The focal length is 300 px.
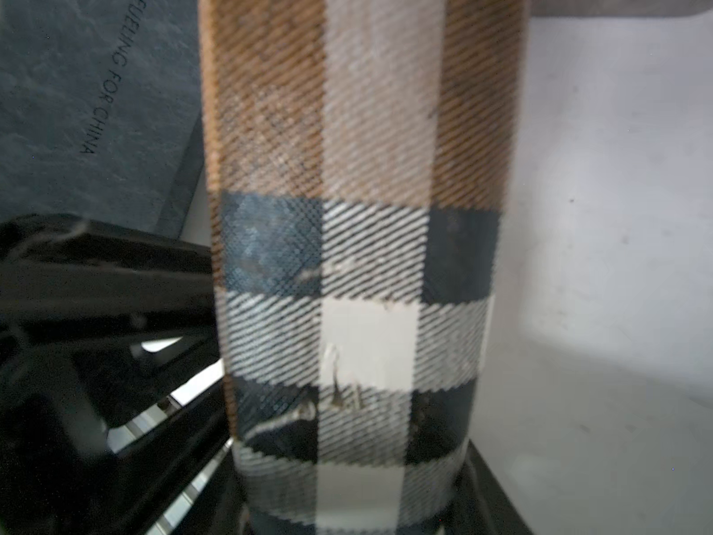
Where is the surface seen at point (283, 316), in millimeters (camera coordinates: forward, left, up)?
(56, 14, -9)

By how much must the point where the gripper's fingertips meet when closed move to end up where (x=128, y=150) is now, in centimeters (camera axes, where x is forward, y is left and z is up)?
(4.9, 11.1, 10.5)

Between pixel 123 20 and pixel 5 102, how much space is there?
2.08 inches

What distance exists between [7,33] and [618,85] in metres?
0.20

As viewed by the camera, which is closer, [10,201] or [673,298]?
[673,298]

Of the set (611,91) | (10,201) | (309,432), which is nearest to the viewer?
(309,432)

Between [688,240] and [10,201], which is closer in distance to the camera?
[688,240]

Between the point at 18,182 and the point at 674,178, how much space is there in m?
0.23

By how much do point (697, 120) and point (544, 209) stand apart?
0.115ft

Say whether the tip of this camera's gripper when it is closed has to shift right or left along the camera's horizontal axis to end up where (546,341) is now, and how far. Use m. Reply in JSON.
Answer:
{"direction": "right", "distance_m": 0.056}

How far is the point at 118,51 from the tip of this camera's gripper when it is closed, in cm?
16.9

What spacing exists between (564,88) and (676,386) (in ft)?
0.25

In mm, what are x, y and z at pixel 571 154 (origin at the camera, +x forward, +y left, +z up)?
(84, -59, 29)

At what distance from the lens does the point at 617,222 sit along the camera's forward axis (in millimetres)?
79

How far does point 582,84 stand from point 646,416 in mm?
82

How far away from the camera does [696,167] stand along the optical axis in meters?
0.07

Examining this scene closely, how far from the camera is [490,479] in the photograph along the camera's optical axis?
0.07m

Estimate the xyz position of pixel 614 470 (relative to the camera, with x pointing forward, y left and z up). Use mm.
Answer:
(79, -66, -48)

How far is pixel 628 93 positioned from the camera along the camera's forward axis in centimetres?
8.0

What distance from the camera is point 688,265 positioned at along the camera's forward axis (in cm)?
7.3

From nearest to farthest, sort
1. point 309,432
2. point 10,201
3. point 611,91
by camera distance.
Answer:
point 309,432, point 611,91, point 10,201

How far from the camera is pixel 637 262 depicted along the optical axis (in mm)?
77

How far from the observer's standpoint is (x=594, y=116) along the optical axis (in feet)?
0.27

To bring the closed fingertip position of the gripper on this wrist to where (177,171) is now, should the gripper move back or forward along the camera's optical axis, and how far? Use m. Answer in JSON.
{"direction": "forward", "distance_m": 0.071}

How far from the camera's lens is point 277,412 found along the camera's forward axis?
0.06 metres

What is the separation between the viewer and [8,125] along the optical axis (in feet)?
0.37
